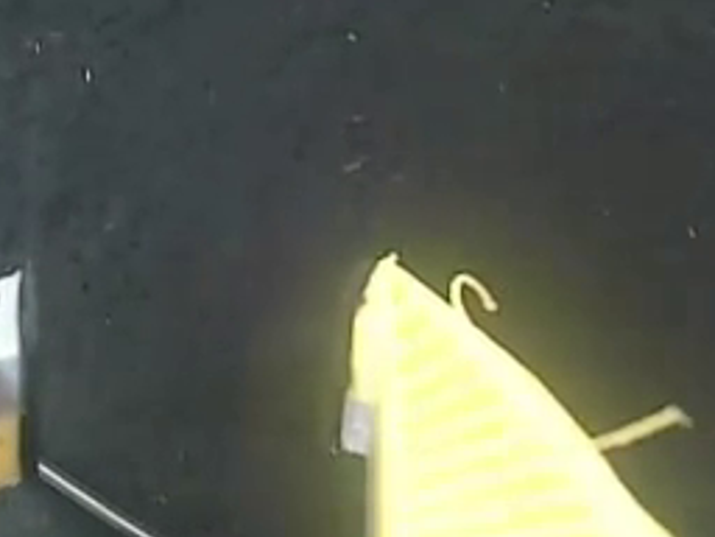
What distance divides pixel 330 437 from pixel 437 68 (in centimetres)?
6.4

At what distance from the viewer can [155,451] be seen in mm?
178

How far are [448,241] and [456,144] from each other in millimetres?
17

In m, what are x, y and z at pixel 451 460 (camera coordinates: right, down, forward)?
(0.007, 0.014, 0.102)

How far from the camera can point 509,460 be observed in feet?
0.329

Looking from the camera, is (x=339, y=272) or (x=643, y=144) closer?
(x=339, y=272)

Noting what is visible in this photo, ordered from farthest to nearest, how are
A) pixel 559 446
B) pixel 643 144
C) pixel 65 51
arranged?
pixel 643 144 > pixel 65 51 > pixel 559 446

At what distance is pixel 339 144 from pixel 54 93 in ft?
0.149

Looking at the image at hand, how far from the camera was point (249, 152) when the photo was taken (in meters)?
0.197

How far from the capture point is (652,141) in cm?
21.7

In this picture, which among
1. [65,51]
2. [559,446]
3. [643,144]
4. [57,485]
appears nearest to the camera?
[559,446]

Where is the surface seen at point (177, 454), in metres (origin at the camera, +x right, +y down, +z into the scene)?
(-0.025, 0.026, 0.178)

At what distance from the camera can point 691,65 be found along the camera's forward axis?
224 millimetres

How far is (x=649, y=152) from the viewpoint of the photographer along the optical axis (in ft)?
0.707

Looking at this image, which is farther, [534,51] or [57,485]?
[534,51]

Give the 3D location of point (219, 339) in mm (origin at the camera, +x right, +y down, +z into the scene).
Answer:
(-20, 10, 185)

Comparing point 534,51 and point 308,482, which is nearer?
point 308,482

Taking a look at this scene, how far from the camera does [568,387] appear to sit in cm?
19.8

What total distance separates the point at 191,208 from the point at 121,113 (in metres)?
0.019

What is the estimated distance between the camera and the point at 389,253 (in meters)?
0.197

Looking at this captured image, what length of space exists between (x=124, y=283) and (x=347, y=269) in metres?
0.034

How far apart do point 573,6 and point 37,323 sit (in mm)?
107

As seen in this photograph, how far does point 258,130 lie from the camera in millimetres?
198
